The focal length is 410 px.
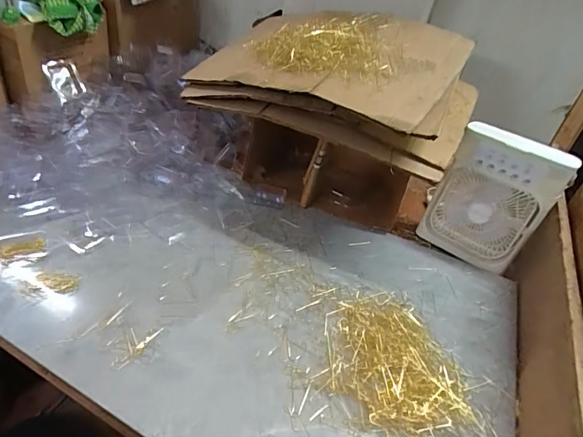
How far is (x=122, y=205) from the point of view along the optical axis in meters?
0.82

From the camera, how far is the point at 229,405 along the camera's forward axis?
535 millimetres

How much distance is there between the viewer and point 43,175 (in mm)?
806

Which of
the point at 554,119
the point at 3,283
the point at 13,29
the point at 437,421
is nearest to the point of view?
the point at 437,421

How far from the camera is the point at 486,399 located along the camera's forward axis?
24.32 inches

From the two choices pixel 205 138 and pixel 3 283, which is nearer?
pixel 3 283

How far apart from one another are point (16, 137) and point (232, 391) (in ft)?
2.57

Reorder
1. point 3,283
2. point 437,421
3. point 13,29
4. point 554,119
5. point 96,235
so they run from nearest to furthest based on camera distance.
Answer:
point 437,421, point 3,283, point 96,235, point 13,29, point 554,119

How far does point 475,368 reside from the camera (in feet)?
2.17

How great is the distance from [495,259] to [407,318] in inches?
11.64

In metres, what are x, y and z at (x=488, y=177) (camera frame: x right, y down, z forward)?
(0.369, -0.078, 0.821)

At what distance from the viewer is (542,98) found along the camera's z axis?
105.1 centimetres

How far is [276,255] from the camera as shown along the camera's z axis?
31.54 inches

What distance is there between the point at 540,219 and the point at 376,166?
1.132 ft

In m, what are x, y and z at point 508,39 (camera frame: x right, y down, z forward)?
(0.511, -0.427, 1.039)

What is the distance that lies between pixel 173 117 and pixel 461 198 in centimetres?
72.2

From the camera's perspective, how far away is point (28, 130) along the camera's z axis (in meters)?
0.90

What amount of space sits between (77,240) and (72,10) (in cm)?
52.4

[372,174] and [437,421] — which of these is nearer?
[437,421]

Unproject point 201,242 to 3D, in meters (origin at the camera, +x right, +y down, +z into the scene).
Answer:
(-0.178, 0.047, 0.787)

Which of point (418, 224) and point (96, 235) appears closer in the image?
point (96, 235)

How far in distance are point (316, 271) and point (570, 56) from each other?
771 mm

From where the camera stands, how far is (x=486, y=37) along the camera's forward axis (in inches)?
41.28
